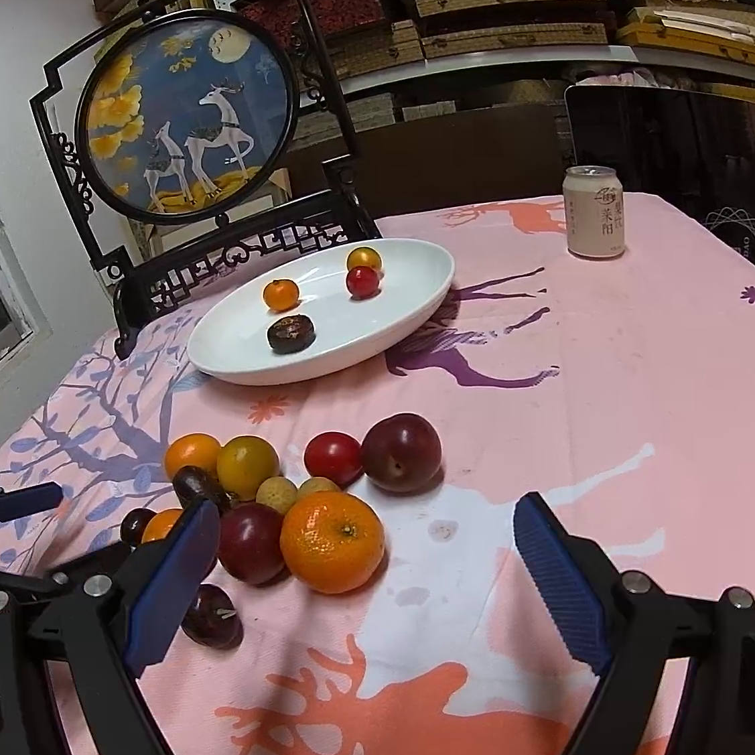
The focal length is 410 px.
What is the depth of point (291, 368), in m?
0.27
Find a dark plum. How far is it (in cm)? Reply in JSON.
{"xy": [251, 540], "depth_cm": 17.1}
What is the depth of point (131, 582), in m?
0.07
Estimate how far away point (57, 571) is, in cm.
13.7
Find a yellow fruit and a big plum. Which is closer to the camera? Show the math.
Yellow fruit: pixel (246, 464), depth: about 21.8 cm
Big plum: pixel (400, 451), depth: about 19.4 cm
Depths: 19.4 < 21.8
Closer: big plum
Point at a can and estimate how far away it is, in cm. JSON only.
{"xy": [594, 212], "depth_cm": 33.1}
